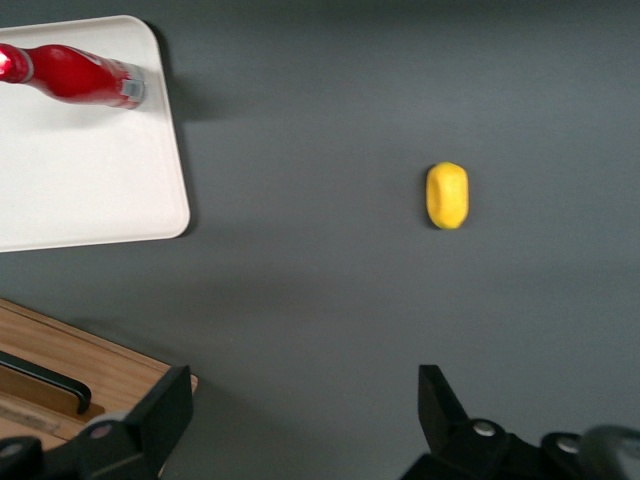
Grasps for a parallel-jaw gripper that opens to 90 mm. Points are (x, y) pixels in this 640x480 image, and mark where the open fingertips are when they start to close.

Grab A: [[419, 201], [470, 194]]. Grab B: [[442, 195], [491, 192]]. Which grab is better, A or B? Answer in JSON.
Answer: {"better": "A", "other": "finger_hits_object"}

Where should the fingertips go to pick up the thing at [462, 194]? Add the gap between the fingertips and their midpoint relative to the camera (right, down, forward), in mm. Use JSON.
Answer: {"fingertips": [[420, 196], [470, 192]], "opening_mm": 61, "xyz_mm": [149, -57, 476]}

